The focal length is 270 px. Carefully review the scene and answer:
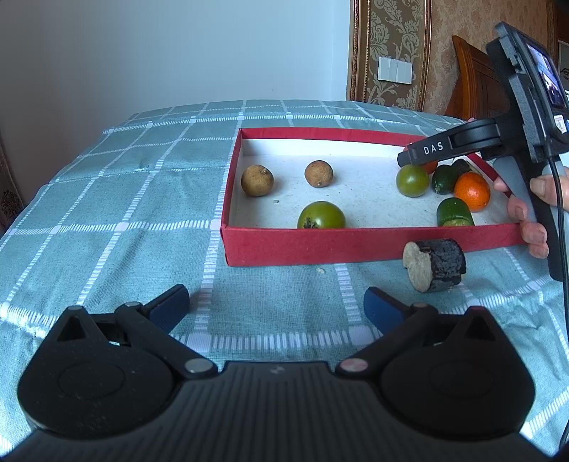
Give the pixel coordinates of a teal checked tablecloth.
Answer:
[142, 199]

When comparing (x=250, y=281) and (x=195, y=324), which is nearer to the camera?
(x=195, y=324)

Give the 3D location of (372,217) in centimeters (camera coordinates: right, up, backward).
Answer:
(8.1, 0.6, -21.6)

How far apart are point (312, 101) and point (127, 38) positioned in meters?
0.580

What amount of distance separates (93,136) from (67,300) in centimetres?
76.4

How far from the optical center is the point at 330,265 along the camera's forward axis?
17.8 cm

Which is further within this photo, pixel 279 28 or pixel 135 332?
pixel 279 28

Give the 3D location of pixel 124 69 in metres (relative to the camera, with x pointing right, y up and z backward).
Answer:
(-0.452, 0.459, -0.593)

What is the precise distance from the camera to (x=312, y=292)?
160 millimetres

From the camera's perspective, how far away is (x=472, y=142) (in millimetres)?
145

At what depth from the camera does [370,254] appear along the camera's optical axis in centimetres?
16.9

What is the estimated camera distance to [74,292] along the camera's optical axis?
0.479ft

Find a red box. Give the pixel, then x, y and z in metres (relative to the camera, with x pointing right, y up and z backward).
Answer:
(355,244), at (0.050, -0.013, -0.161)

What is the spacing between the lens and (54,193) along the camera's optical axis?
0.851ft

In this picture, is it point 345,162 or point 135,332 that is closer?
point 135,332

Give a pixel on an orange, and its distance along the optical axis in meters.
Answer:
[472, 191], 0.214 meters

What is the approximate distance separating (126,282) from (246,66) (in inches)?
30.25

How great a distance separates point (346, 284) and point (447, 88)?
4.289 feet

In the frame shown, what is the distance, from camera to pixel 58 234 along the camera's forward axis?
197 mm

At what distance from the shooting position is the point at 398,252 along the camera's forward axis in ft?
0.558
